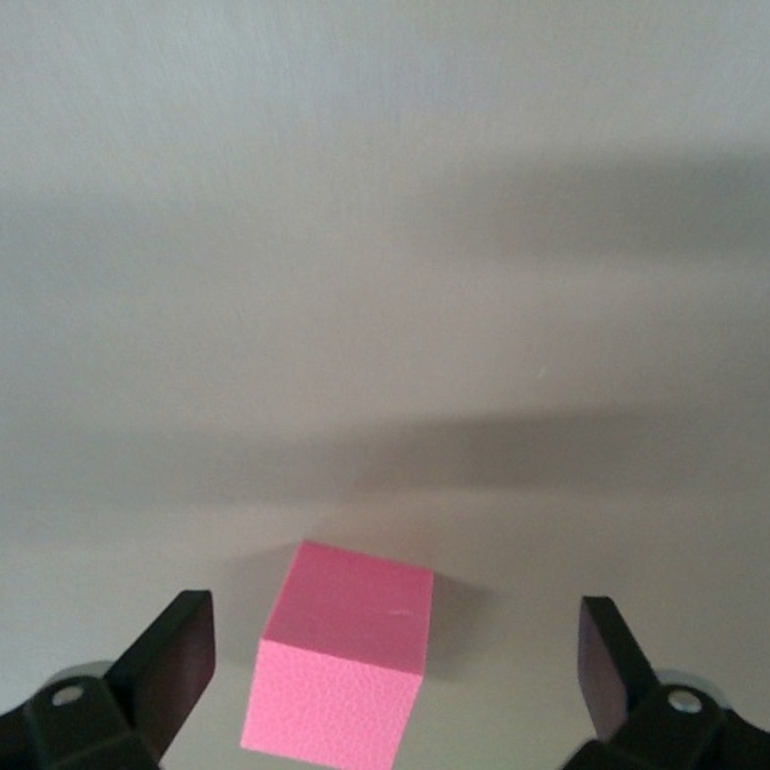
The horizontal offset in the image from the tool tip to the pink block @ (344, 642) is 2 centimeters to the left.
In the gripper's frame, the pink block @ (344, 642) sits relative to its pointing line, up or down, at 3 centimeters down.
